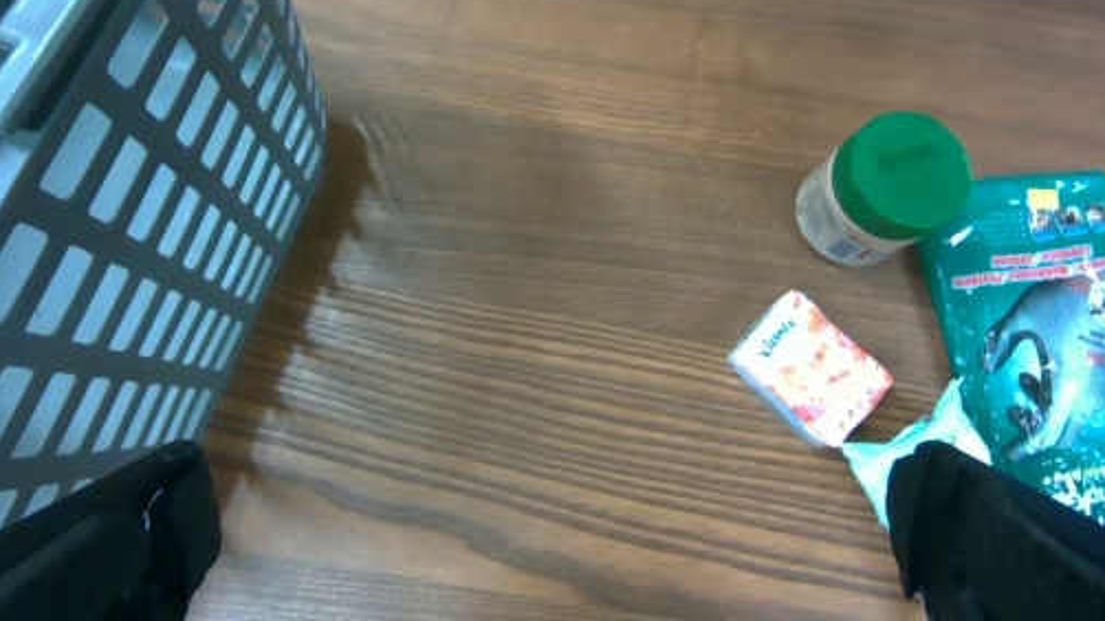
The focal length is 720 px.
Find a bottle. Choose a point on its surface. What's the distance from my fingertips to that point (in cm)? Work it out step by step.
Where the fingertips would meet: pixel (556, 478), depth ≈ 9.5 cm
Bottle: pixel (885, 190), depth ≈ 36.7 cm
Ahead = object depth − fingertip depth = 36.7 − 9.5 = 27.2 cm
Right of the fingertips ≈ 16.7 cm
Down from the fingertips ≈ -5.2 cm
Distance = √(ahead² + right² + down²) = √(27.2² + 16.7² + (-5.2)²) = 32.3 cm
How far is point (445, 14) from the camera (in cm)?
48.6
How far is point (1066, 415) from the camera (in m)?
0.406
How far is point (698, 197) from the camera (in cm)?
45.3
